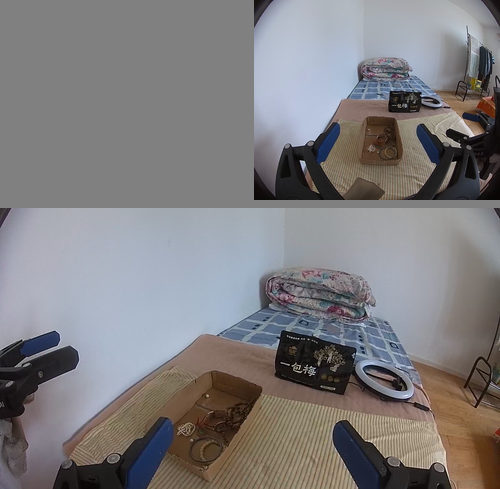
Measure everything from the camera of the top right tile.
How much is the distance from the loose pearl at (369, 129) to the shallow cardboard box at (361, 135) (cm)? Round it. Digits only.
8
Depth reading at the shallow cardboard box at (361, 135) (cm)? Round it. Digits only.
41
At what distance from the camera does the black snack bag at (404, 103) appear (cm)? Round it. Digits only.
64
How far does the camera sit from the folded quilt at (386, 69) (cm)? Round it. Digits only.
130
